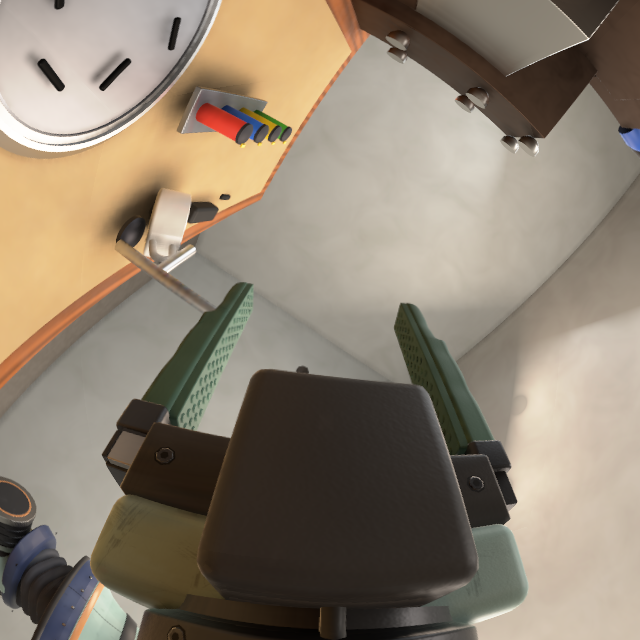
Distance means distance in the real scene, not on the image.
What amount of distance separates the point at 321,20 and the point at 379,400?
64.0 centimetres

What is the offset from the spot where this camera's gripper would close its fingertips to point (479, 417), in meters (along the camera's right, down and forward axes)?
(0.050, 0.040, -0.080)

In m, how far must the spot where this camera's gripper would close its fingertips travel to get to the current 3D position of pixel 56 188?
0.278

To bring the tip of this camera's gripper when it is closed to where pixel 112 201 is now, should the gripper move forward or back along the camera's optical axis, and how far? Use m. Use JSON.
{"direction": "forward", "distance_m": 0.124}

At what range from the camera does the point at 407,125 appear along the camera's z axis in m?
1.793

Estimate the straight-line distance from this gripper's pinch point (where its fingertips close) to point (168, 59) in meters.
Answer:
0.294

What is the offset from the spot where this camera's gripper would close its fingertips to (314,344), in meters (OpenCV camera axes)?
(-0.054, 0.233, 2.643)

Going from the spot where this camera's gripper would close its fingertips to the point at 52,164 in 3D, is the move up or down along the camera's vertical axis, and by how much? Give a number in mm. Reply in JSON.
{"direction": "up", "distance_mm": 129}

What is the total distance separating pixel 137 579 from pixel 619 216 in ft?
9.718

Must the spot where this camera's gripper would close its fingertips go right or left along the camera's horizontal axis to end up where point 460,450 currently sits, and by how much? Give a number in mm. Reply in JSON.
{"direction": "right", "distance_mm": 38}

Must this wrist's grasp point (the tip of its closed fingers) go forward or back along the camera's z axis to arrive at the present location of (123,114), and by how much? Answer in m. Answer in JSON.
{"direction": "forward", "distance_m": 0.036}

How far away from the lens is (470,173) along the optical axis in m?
1.866

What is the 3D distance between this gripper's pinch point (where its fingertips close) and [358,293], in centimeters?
248.6

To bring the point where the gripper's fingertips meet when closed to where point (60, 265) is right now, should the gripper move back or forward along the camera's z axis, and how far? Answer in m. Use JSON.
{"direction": "forward", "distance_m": 0.092}

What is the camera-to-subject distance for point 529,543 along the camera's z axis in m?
1.046

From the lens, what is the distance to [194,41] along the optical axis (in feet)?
0.667

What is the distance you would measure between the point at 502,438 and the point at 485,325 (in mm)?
1113

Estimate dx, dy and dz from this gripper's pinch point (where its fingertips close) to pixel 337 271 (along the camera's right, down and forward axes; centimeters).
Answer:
(14.4, -40.1, 238.4)

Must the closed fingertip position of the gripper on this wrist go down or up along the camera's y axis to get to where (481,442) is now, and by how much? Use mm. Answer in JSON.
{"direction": "down", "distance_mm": 44}

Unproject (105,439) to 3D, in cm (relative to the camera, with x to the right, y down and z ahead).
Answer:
(-116.1, 64.7, 128.4)
